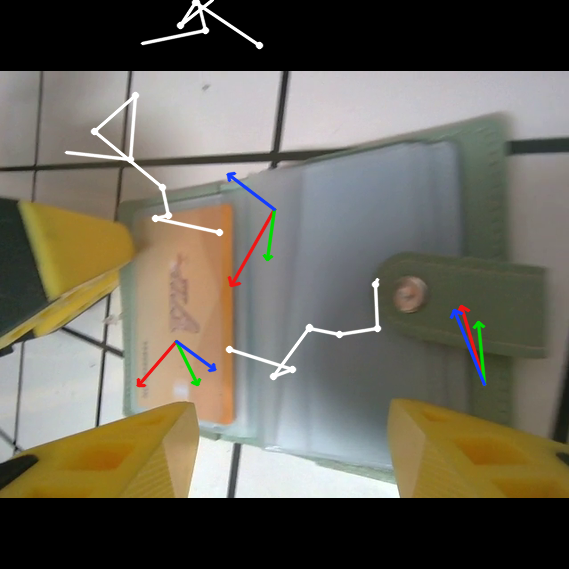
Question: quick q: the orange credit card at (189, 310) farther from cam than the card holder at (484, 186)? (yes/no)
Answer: yes

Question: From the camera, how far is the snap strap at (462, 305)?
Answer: 86 millimeters

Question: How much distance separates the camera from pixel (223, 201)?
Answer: 142 millimeters

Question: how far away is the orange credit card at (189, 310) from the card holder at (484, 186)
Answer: 113 millimeters

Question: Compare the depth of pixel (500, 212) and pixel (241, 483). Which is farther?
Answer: pixel (241, 483)

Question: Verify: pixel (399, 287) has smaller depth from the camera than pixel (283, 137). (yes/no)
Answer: yes

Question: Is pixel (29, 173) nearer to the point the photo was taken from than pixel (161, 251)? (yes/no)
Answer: no

